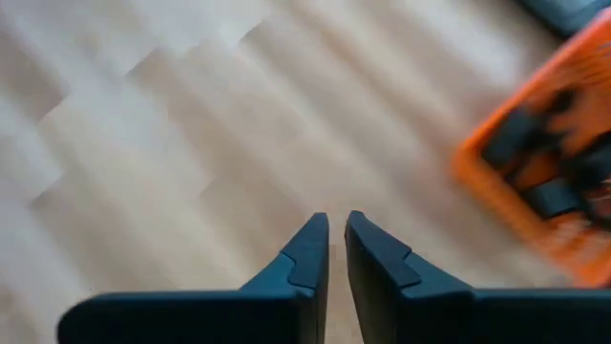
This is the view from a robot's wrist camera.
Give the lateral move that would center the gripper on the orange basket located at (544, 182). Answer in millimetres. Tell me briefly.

Looks like 145 mm right.

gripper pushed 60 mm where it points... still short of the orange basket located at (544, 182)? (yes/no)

Yes

